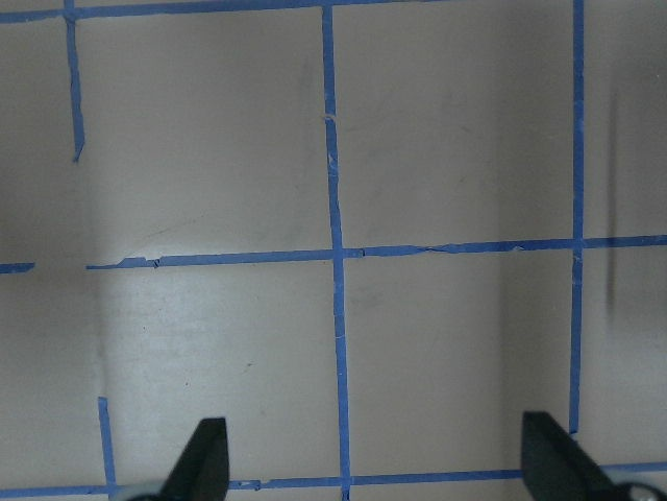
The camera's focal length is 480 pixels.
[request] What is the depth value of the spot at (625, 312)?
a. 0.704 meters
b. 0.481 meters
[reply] b. 0.481 meters
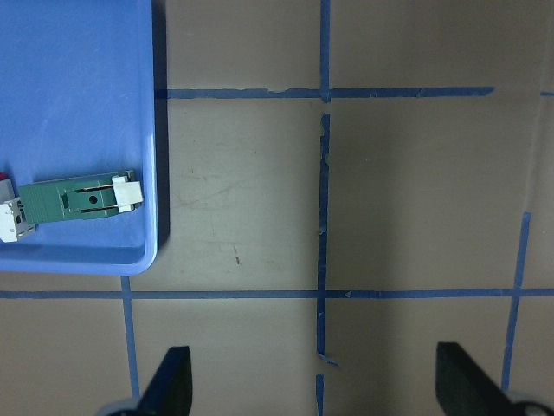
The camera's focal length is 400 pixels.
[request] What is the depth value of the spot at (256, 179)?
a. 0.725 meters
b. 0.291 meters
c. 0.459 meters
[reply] c. 0.459 meters
